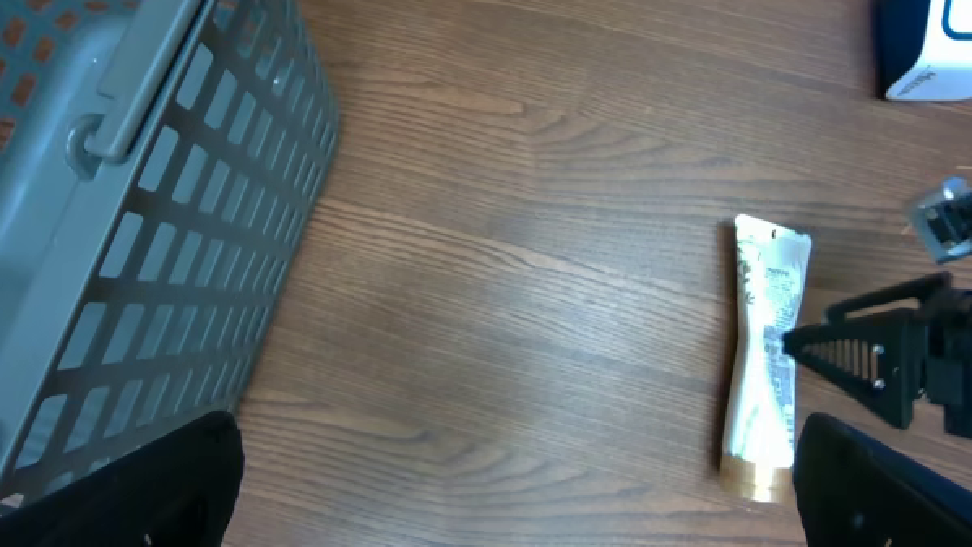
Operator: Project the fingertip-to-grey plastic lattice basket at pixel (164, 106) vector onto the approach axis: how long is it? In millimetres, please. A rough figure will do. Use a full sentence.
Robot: Along where the gripper points, the separation between its tips and the grey plastic lattice basket is 123 mm.
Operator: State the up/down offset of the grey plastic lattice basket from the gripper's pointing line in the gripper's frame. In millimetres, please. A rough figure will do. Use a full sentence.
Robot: According to the wrist camera, the grey plastic lattice basket sits relative to the claw's center line at 38 mm up.
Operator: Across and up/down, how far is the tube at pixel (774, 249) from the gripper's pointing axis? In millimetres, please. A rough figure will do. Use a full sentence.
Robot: In the gripper's frame, pointing the fingers straight at the tube at pixel (774, 249) calls for a shift of 209 mm right and 106 mm down.
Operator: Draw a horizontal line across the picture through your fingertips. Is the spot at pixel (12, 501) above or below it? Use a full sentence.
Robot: In the picture, the spot at pixel (12, 501) is below the fingertips.
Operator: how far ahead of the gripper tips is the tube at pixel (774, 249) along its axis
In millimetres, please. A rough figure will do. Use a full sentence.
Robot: Measured along the approach axis, the fingertips are short of the tube by 308 mm.
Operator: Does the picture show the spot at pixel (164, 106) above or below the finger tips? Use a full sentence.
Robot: In the picture, the spot at pixel (164, 106) is above the finger tips.
